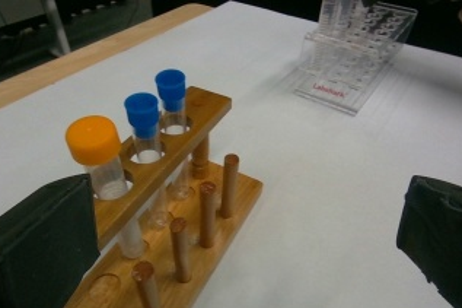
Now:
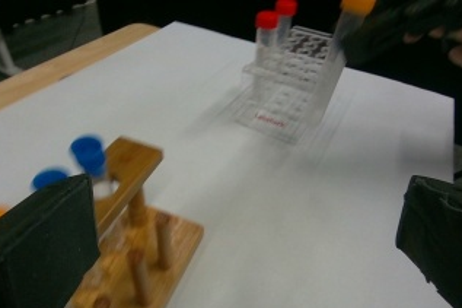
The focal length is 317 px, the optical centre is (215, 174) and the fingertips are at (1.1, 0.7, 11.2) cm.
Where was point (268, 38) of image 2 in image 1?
[333, 9]
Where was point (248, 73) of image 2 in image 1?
[311, 41]
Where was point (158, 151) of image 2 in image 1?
[227, 98]
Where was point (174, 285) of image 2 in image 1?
[234, 232]
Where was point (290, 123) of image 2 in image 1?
[351, 93]
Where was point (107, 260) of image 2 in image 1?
[169, 206]
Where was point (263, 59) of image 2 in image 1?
[326, 27]
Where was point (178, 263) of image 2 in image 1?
[238, 213]
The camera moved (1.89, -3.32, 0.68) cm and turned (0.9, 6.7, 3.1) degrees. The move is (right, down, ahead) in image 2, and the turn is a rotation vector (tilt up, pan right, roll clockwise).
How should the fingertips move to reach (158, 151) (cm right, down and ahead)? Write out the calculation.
In image 1: (227, 98)
Lens distortion: small
Without the rotation = (227, 98) rotated by (-0.9, -6.7, -3.1) degrees = (186, 103)
Disparity in y = 103 − 151 = -48 px
Pixels from centre = 103 − 174 = -71 px
Depth = (focal length × move down − pixels from centre × move ahead) ÷ disparity = (317 × (-3.32) − (-71) × 0.68) ÷ (-48) = (-1052.44 − (-48.28)) ÷ (-48) = -1004.16 ÷ (-48) = 20.9 cm
Right of the camera = (x − centre x) × depth ÷ focal length = (158 − 215) × 20.9 ÷ 317 = -3.8 cm
Down from the camera = (y − centre y) × depth ÷ focal length = (151 − 174) × 20.9 ÷ 317 = -1.5 cm
From the fingertips = (right, down, depth) − fingertips = (-3.8, -1.5, 20.9) − (1.1, 0.7, 11.2) = (-4.9, -2.2, 9.7) cm
Between the fingers? no
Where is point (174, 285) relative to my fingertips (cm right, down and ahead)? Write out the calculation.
In image 1: (234, 232)
Lens distortion: small
Without the rotation = (234, 232) rotated by (-0.9, -6.7, -3.1) degrees = (200, 237)
Disparity in y = 237 − 285 = -48 px
Pixels from centre = 237 − 174 = 63 px
Depth = (focal length × move down − pixels from centre × move ahead) ÷ disparity = (317 × (-3.32) − 63 × 0.68) ÷ (-48) = (-1052.44 − 42.84) ÷ (-48) = -1095.28 ÷ (-48) = 22.8 cm
Right of the camera = (x − centre x) × depth ÷ focal length = (174 − 215) × 22.8 ÷ 317 = -2.9 cm
Down from the camera = (y − centre y) × depth ÷ focal length = (285 − 174) × 22.8 ÷ 317 = 8.0 cm
From the fingertips = (right, down, depth) − fingertips = (-2.9, 8.0, 22.8) − (1.1, 0.7, 11.2) = (-4.0, 7.3, 11.6) cm
Between the fingers? no
